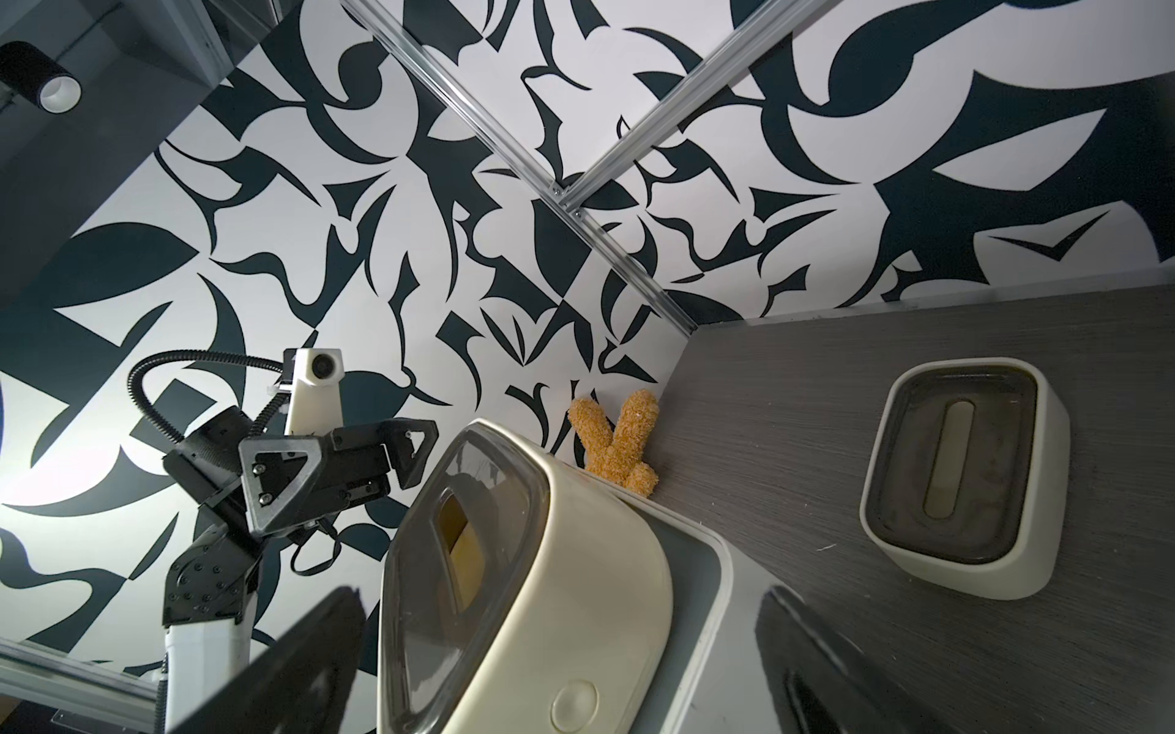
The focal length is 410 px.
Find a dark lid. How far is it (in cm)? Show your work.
Position in the image: (944, 503)
Edges: (934, 556), (969, 366)
Span in pixels = √((969 − 934)² + (556 − 366)²) = 193 px
Physical span ≈ 18.2 cm
Distance = focal length × physical span ÷ span in pixels = 410 × 18.2 ÷ 193 = 38.7 cm
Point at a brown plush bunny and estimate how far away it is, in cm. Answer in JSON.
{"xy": [614, 452], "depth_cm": 78.7}
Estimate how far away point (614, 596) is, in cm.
14.5
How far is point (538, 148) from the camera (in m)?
0.776
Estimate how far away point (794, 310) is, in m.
0.752
